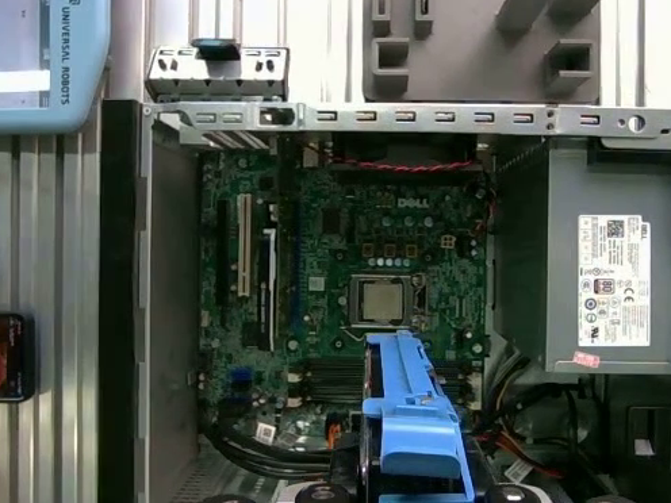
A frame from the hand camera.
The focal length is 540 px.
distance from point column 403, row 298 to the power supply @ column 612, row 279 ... 0.181 meters
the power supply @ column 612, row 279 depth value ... 0.302 meters
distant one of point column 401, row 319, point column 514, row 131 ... Point column 401, row 319
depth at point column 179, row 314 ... 0.410 meters
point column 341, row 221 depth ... 0.455 meters
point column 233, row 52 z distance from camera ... 0.344 meters
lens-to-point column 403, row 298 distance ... 0.448 meters
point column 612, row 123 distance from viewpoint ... 0.287 meters
